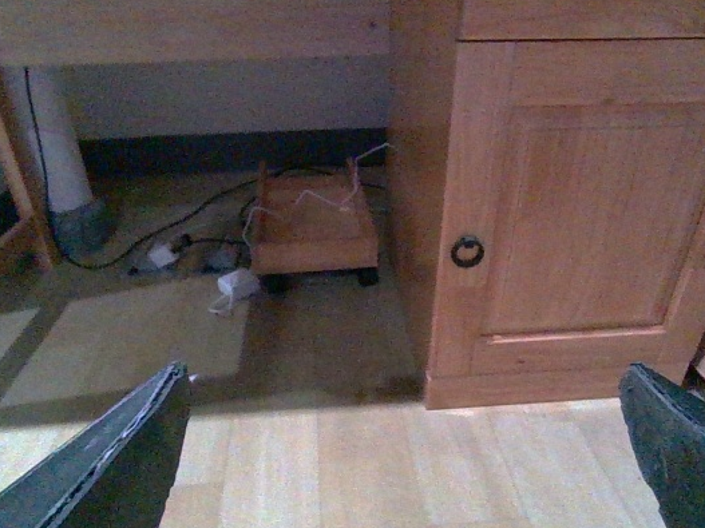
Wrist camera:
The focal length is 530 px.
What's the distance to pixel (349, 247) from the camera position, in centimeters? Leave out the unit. 106.1
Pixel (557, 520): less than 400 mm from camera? No.
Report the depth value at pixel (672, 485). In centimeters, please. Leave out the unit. 8.6
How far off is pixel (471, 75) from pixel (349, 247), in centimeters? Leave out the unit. 55.0
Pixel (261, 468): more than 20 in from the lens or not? Yes.
